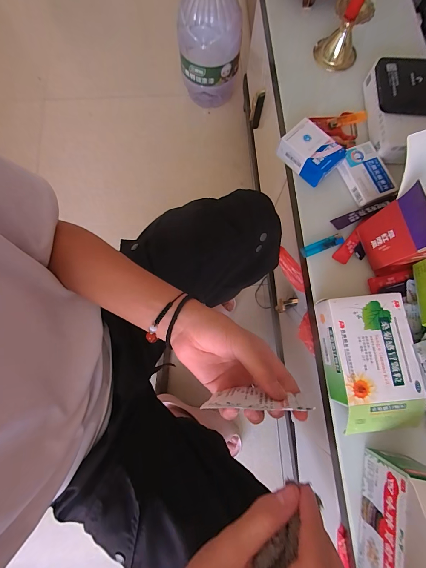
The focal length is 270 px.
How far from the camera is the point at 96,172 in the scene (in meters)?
1.064

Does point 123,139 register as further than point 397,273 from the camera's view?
Yes

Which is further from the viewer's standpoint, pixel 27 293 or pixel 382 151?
pixel 382 151

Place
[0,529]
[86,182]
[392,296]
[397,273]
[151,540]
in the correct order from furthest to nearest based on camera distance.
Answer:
[86,182] → [397,273] → [392,296] → [151,540] → [0,529]

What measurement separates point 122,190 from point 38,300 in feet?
2.847

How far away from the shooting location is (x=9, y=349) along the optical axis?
0.244 m

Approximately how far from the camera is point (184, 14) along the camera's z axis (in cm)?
86.3

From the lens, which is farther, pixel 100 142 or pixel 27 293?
pixel 100 142

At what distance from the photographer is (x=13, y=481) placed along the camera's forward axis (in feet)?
0.761

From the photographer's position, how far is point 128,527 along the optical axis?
35.3 centimetres

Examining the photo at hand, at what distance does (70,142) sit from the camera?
3.498 ft

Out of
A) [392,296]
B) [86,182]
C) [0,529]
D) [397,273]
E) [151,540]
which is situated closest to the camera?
[0,529]

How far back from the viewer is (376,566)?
0.351m

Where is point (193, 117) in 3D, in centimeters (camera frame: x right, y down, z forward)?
(-8.4, -70.4, 115.9)

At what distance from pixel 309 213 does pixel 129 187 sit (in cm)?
77.4

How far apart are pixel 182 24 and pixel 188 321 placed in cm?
102.6

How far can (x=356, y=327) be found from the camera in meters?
0.401

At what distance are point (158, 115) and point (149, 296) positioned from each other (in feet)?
3.728

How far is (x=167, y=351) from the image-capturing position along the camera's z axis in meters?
0.837

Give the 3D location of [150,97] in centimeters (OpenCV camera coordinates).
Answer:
(-26.1, -77.9, 114.8)

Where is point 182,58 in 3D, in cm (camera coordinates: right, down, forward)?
(-10.5, -78.0, 94.7)

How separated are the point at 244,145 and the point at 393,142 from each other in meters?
0.741

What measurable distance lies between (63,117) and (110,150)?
9.12 inches
